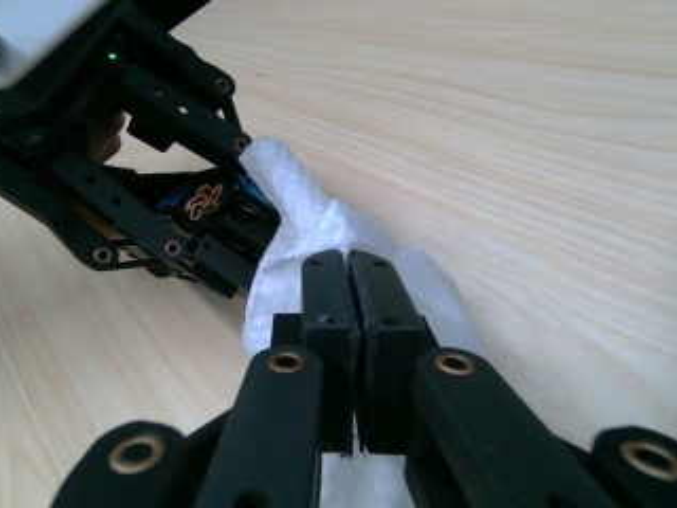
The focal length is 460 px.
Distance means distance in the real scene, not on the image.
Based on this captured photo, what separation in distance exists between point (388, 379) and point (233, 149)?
116 millimetres

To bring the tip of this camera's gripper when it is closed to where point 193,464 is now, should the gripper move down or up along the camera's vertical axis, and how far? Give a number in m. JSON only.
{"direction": "down", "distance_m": 0.020}

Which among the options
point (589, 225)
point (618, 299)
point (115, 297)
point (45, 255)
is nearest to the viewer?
point (618, 299)

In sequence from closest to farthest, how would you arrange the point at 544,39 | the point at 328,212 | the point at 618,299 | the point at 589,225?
the point at 328,212, the point at 618,299, the point at 589,225, the point at 544,39

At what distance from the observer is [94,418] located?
0.202 meters

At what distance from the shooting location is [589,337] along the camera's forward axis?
0.163 meters

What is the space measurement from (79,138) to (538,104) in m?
0.215

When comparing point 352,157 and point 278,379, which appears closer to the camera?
point 278,379

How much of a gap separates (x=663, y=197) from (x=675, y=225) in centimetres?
1.4

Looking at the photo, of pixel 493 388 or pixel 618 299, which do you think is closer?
pixel 493 388

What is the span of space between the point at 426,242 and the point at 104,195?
0.437 ft

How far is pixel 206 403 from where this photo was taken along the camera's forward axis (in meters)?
0.190

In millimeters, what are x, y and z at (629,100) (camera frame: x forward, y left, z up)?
(226, -135, 72)

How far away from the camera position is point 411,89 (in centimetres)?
28.7

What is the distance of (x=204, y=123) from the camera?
0.161 meters

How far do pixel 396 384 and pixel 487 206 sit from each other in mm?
153

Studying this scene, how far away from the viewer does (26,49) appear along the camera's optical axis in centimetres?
11.0

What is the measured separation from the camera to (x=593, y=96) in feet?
0.771

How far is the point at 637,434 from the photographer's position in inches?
2.37

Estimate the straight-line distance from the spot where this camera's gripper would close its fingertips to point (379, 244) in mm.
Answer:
27

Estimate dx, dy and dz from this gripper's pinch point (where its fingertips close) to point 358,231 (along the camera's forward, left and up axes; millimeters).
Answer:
(15, -7, 13)

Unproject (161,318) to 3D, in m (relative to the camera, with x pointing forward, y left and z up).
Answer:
(0.229, 0.091, -0.033)

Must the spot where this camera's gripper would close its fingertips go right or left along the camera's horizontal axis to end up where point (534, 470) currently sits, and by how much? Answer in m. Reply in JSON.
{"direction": "right", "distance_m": 0.022}

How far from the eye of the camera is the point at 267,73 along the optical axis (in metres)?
0.365

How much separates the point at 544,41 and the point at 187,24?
1.312 ft

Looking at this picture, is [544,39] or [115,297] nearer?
[115,297]

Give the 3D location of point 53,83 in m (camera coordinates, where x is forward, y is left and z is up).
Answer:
(0.133, 0.087, 0.052)
